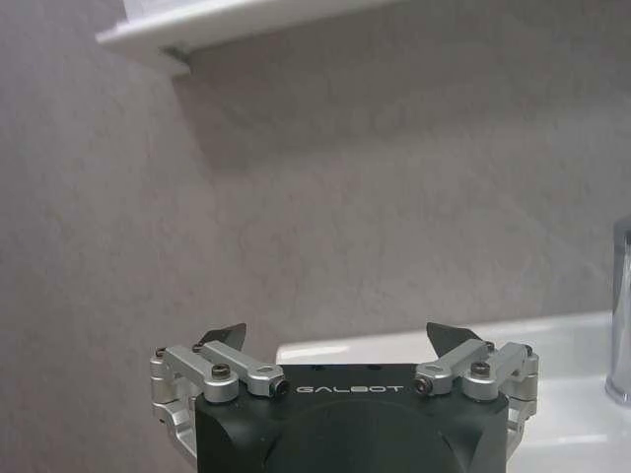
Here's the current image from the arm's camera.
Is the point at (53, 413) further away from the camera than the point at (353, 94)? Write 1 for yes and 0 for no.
1

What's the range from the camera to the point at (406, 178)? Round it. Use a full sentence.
The point at (406, 178) sits 45 centimeters from the camera.

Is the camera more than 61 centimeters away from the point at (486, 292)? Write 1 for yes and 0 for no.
0

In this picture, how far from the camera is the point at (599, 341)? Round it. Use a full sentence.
The depth of the point at (599, 341) is 45 centimeters.

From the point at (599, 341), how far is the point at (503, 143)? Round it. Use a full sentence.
The distance of the point at (599, 341) from the point at (503, 143) is about 26 centimeters.

